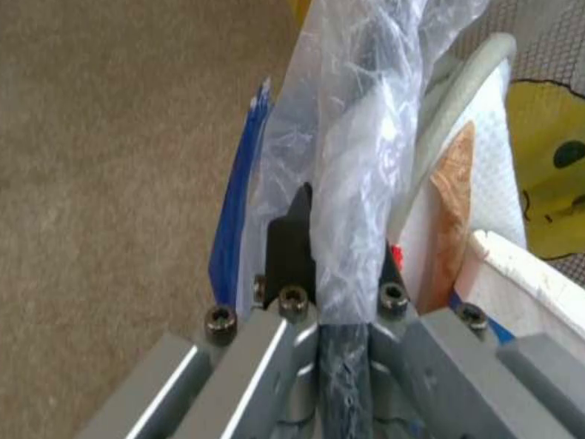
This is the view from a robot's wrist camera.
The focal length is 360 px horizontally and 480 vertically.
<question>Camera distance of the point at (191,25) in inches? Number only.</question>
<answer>23.0</answer>
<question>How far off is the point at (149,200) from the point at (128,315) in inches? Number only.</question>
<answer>4.5</answer>
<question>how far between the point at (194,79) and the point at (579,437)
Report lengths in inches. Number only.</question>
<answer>21.8</answer>
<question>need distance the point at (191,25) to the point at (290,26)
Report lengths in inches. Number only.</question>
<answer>6.6</answer>
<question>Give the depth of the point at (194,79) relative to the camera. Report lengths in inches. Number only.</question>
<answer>21.5</answer>
